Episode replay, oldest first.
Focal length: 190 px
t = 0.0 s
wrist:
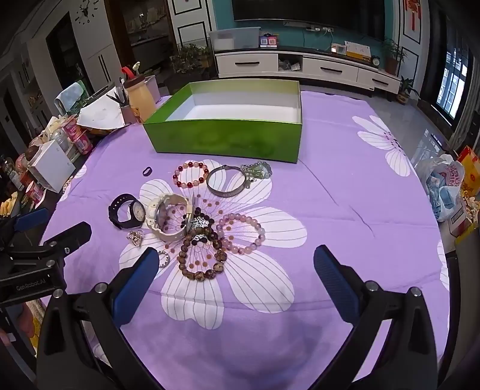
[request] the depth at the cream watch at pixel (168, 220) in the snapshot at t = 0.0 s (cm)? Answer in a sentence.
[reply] The cream watch at pixel (168, 220) in the snapshot at t = 0.0 s sits 24.8 cm from the camera.
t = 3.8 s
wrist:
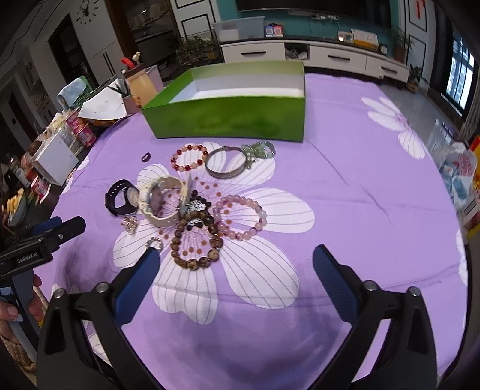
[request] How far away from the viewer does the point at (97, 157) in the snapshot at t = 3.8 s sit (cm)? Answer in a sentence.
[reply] As far as I can tell, the point at (97, 157) in the snapshot at t = 3.8 s is 36.1 cm from the camera.
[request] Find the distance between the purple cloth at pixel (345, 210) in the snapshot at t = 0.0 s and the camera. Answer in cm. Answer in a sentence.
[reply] The purple cloth at pixel (345, 210) in the snapshot at t = 0.0 s lies at roughly 22.6 cm from the camera.
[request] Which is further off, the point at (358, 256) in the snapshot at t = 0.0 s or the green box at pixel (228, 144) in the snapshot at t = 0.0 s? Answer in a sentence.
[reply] Of the point at (358, 256) in the snapshot at t = 0.0 s and the green box at pixel (228, 144) in the snapshot at t = 0.0 s, the one farther from the camera is the green box at pixel (228, 144) in the snapshot at t = 0.0 s.
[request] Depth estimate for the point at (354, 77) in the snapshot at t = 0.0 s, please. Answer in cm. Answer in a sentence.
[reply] The point at (354, 77) in the snapshot at t = 0.0 s lies at roughly 131.7 cm from the camera.
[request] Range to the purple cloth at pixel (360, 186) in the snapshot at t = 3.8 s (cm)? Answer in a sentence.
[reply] The depth of the purple cloth at pixel (360, 186) in the snapshot at t = 3.8 s is 19.7 cm.
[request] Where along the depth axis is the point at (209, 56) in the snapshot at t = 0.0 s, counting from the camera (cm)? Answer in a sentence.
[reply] From where the picture was taken, the point at (209, 56) in the snapshot at t = 0.0 s is about 155.3 cm away.
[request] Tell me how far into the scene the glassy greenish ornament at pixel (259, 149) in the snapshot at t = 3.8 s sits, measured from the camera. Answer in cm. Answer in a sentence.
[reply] The camera's distance to the glassy greenish ornament at pixel (259, 149) in the snapshot at t = 3.8 s comes out to 24.7 cm.
